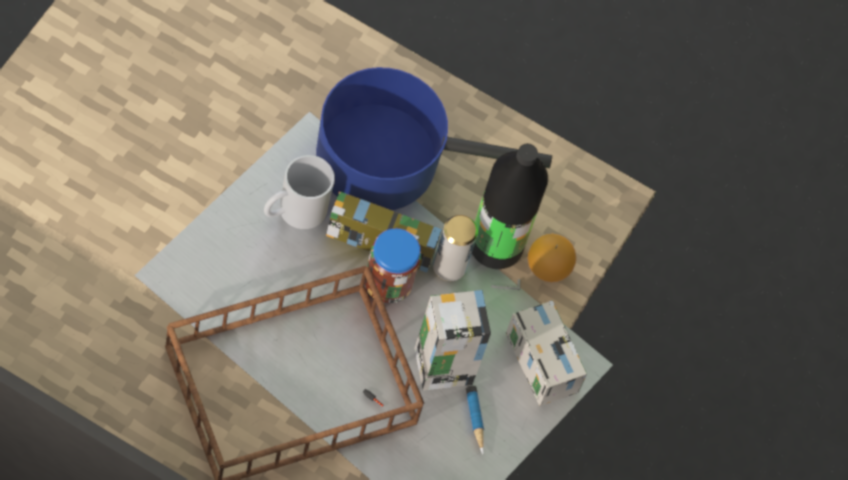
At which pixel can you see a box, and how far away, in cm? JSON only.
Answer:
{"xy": [546, 353], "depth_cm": 440.2}

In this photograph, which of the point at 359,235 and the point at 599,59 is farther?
the point at 599,59

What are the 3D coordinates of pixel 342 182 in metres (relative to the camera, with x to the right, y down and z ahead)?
(-0.127, -0.090, 4.505)

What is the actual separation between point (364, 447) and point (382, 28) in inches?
57.71

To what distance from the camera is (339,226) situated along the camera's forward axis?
176.45 inches

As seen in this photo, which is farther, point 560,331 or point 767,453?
point 767,453

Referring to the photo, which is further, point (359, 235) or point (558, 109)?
point (558, 109)

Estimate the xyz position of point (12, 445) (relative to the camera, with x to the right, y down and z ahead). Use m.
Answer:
(-0.613, 0.306, 4.303)

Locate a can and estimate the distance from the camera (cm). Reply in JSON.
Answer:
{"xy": [455, 247], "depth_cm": 440.7}

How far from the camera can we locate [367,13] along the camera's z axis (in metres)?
5.657

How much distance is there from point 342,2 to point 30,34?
45.39 inches

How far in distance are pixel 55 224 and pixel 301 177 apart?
389 millimetres

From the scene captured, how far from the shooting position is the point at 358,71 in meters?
4.530

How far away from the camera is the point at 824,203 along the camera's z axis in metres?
5.600

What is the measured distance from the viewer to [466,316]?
427.9 centimetres

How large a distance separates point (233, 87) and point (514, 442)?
0.740m

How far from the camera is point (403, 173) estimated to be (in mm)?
4586

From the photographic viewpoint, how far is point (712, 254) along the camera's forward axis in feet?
18.104

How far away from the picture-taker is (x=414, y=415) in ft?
14.418
